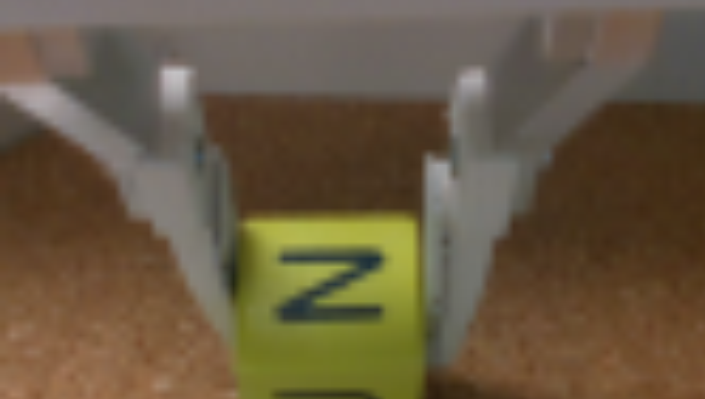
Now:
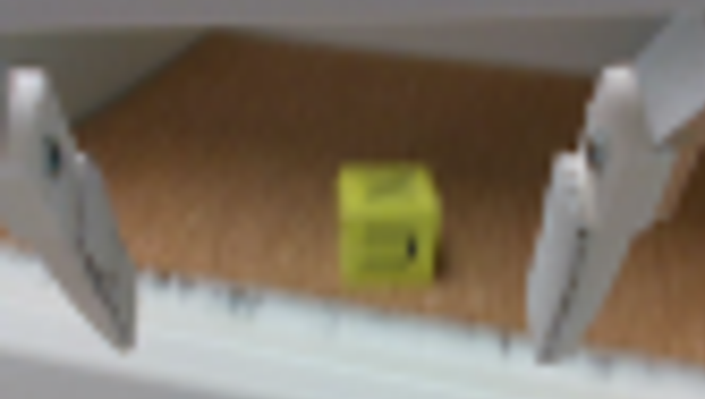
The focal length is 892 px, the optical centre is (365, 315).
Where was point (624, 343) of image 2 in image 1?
out of view
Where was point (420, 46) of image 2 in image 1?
[373, 81]
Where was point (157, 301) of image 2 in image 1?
out of view
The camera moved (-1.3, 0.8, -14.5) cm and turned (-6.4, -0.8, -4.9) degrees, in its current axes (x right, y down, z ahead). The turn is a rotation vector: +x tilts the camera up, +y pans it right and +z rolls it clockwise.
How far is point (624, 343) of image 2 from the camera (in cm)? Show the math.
In image 1: out of view, so can't triangulate
Estimated depth ≈ 32.1 cm
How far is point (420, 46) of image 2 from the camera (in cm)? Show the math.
In image 1: (373, 81)
Lens distortion: small
Corrected for the turn = (373, 81) rotated by (6.4, 0.8, 4.9) degrees = (411, -27)
Disparity in y = -27 - 46 = -73 px
Pixels from centre = -27 - 315 = -342 px
Depth = (focal length * move down - pixels from centre * move ahead) / disparity = (892 * 0.8 - (-342) * (-14.5)) / (-73) = (713.6 - 4959) / (-73) = -4245.4 / (-73) = 58.2 cm
